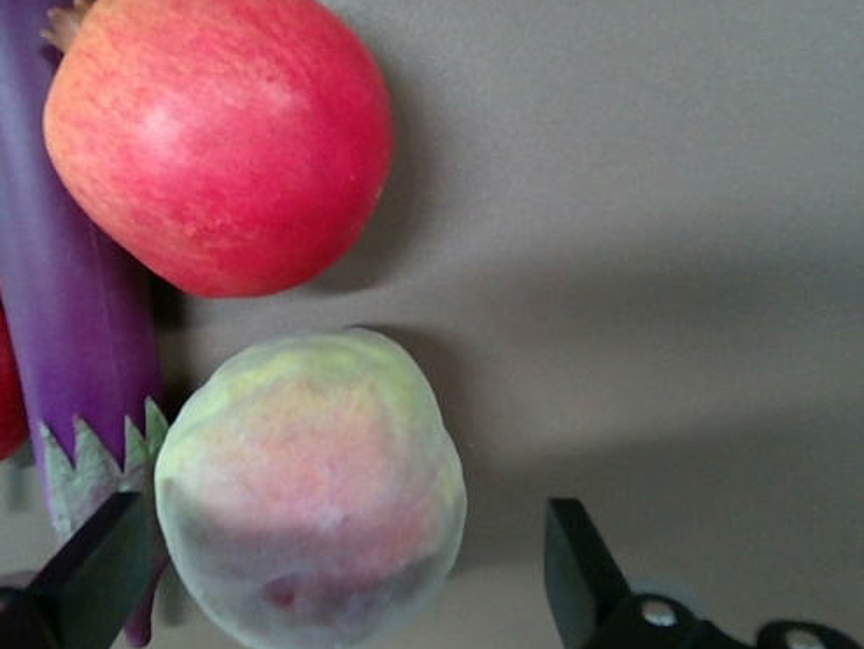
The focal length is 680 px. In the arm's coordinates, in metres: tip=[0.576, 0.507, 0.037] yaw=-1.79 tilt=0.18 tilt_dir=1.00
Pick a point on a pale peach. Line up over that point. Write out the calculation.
Pale peach: pixel (314, 514)
Spot straight below the gripper: (352, 511)
Gap right in the picture ~ -0.002 m
Gap up in the picture ~ 0.009 m
Picture right, in the arm's axes = (cos(yaw), sin(yaw)) = (cos(-1.79), sin(-1.79)) = (-0.217, -0.976)
Picture up, in the arm's axes = (-sin(yaw), cos(yaw)) = (0.976, -0.217)
Move = gap right * picture right + gap up * picture up = -0.002 * (-0.217, -0.976) + 0.009 * (0.976, -0.217) = (0.009, 0.000) m
New position = tip + move = (0.576, 0.507) + (0.009, 0.000) = (0.585, 0.507) m
Distance to move = sqrt(0.009**2 + 0.000**2) = 0.009 m
Lined up before the move (within 0.02 m)? 0.009 < 0.02, so yes
